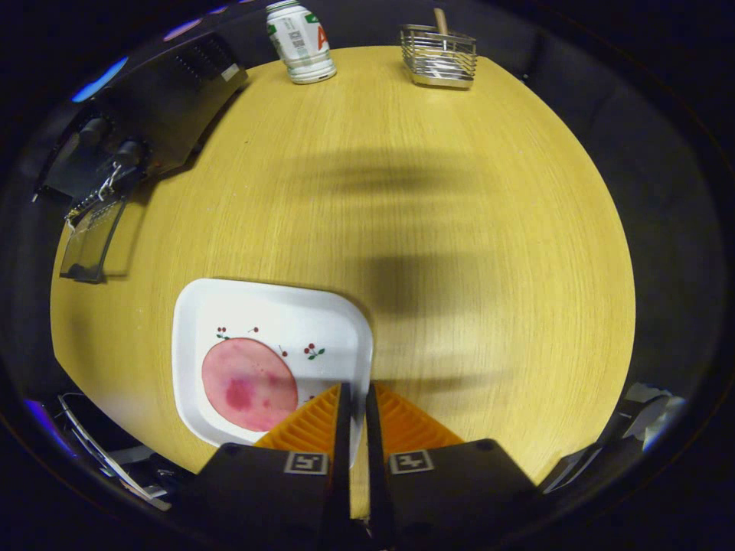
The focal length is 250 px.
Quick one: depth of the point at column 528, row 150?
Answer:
about 16 centimetres
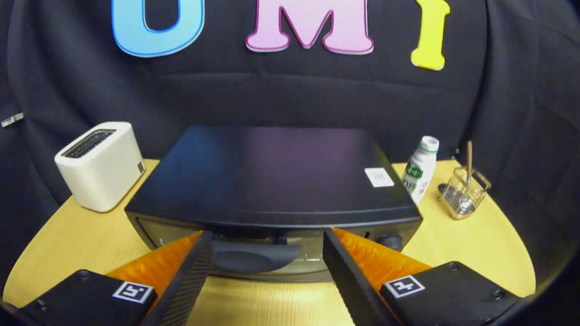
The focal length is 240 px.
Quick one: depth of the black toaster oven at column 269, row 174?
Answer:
about 27 centimetres
